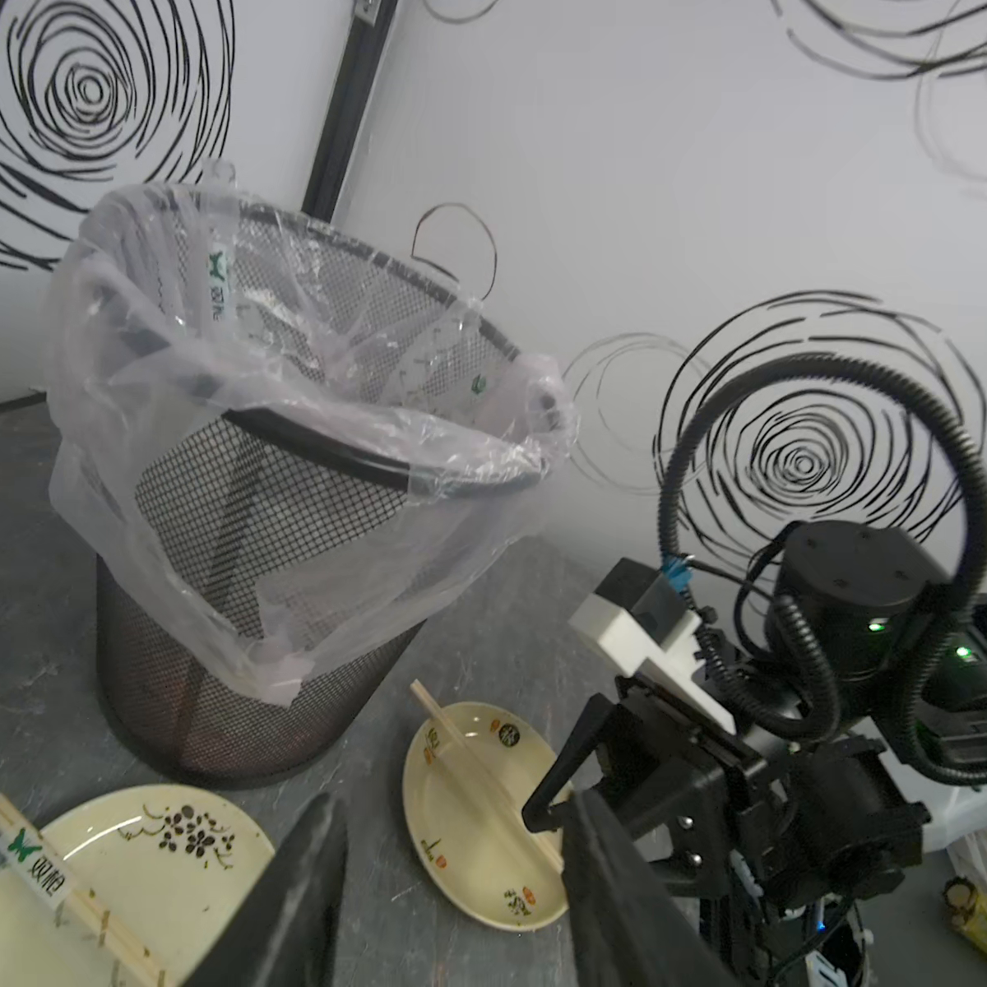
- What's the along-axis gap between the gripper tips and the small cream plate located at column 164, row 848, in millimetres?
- That'd be 133 mm.
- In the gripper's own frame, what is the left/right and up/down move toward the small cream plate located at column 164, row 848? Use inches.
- Shift 6.4 in left and 8.6 in down.
